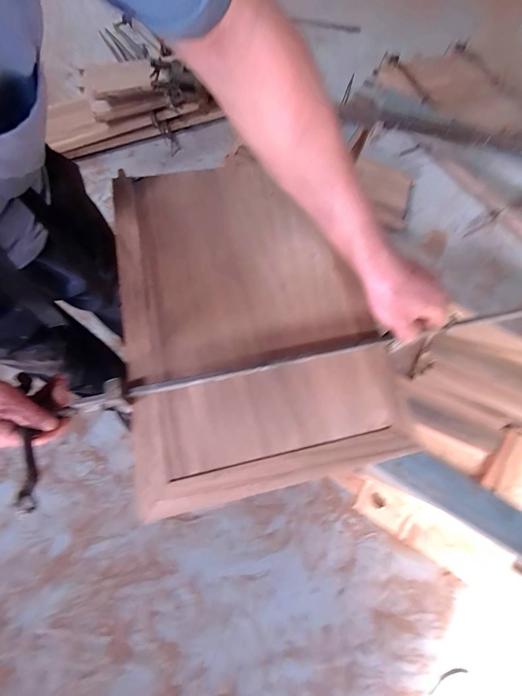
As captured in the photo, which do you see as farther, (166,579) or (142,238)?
(166,579)

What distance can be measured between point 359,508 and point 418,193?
1.650 m

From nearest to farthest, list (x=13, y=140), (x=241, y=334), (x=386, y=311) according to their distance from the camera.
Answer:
(x=13, y=140), (x=386, y=311), (x=241, y=334)

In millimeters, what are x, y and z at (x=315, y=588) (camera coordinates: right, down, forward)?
(172, 758, 905)

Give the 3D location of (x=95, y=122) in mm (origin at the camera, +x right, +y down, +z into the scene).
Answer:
(-748, -1019, 1298)

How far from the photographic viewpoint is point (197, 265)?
0.432m

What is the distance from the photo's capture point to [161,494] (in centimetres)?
32.7

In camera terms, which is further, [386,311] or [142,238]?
[142,238]

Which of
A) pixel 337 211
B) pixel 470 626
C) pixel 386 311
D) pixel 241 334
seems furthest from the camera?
pixel 470 626

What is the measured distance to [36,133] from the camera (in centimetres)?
22.0

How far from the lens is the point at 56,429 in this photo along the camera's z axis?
34.3 centimetres

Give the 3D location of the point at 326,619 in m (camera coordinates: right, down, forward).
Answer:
(0.202, 0.836, 0.884)

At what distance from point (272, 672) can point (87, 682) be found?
52.6 centimetres

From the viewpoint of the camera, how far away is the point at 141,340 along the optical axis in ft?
1.262

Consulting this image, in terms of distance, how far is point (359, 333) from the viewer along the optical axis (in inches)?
15.84

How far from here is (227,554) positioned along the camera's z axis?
3.048ft

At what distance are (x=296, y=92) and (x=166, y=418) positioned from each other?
0.355 m

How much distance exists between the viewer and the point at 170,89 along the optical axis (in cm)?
121.1

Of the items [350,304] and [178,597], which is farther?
[178,597]

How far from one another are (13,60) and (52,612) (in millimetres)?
1278

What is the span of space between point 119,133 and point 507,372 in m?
1.873

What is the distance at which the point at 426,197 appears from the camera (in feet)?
5.220

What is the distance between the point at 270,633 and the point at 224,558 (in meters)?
0.250
